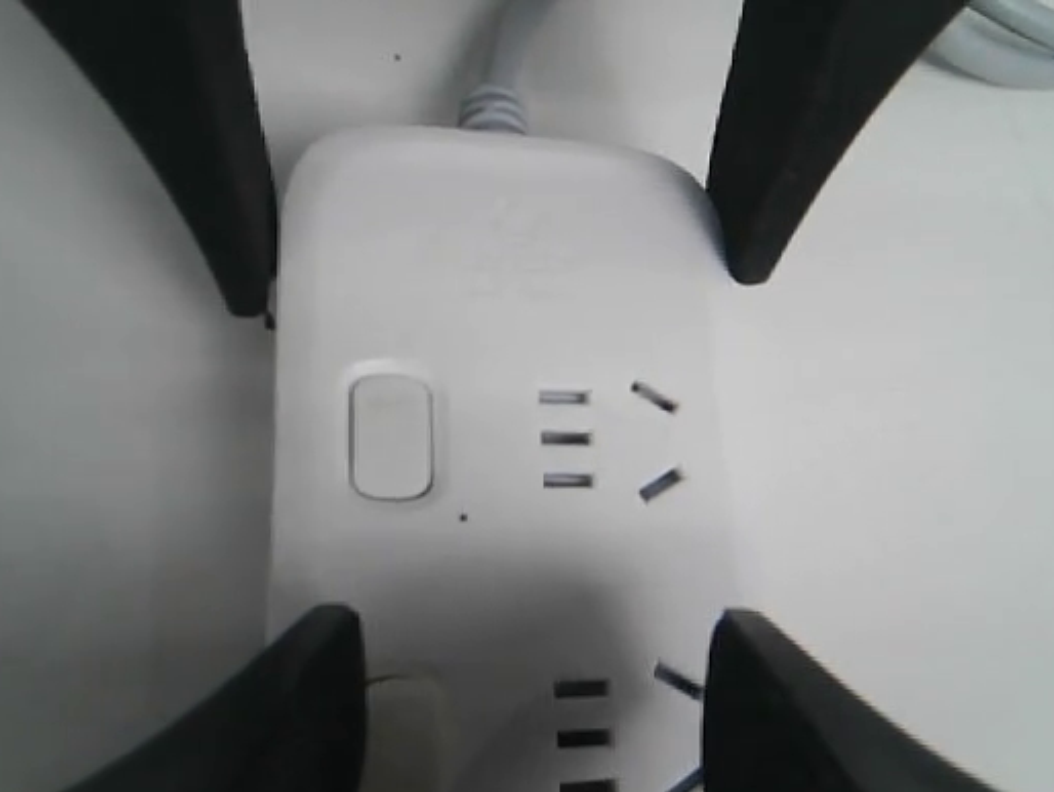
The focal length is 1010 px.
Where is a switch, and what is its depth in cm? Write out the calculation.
Location: (392, 446)
Opposite edges: (392, 374), (392, 499)
Size in the image = 499 - 374 = 125 px
Real size ≈ 1.8 cm
Depth = focal length · real size / size in the image = 1010 · 1.8 / 125 = 14.5 cm
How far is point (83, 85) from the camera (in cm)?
17.6
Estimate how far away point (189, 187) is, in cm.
13.2
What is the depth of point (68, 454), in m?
0.160
